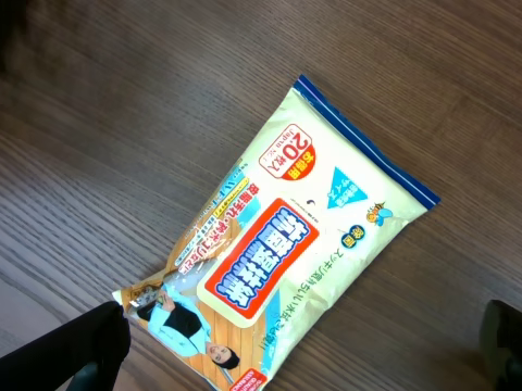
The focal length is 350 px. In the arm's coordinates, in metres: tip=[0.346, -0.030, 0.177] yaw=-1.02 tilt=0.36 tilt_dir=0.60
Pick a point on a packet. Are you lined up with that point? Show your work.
Packet: at (294, 234)
Spot straight below the gripper: (306, 221)
Gap right in the image ≈ -0.008 m
Gap up in the image ≈ -0.009 m
Image right, in the arm's axes = (cos(yaw), sin(yaw)) = (cos(-1.02), sin(-1.02)) = (0.523, -0.852)
Image up, in the arm's axes = (-sin(yaw), cos(yaw)) = (0.852, 0.523)
Move = gap right × image right + gap up × image up = -0.008 × (0.523, -0.852) + (-0.009) × (0.852, 0.523) = (-0.012, 0.002) m
Goal = tip + move = (0.346, -0.030) + (-0.012, 0.002) = (0.334, -0.028) m
Distance to move = √((-0.012)² + 0.002²) = 0.012 m
Lined up (within 0.02 m)? 0.012 < 0.02, so yes
